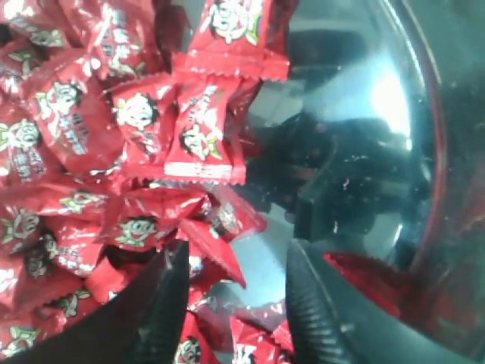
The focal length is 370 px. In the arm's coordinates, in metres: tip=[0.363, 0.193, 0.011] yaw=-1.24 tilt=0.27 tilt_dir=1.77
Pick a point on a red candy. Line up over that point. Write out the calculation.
Red candy: pixel (212, 255)
Going straight down, the gripper lands at: (253, 236)
Offset right in the image ≈ -0.011 m
Offset up in the image ≈ -0.002 m
Image right, in the arm's axes = (cos(yaw), sin(yaw)) = (cos(-1.24), sin(-1.24)) = (0.325, -0.946)
Image up, in the arm's axes = (-sin(yaw), cos(yaw)) = (0.946, 0.325)
Move = offset right · image right + offset up · image up = -0.011 · (0.325, -0.946) + (-0.002) · (0.946, 0.325) = (-0.005, 0.010) m
Target = tip + move = (0.363, 0.193) + (-0.005, 0.010) = (0.358, 0.203) m
Distance to move = √((-0.005)² + 0.010²) = 0.011 m
Lined up before the move (within 0.02 m)? 0.011 < 0.02, so yes
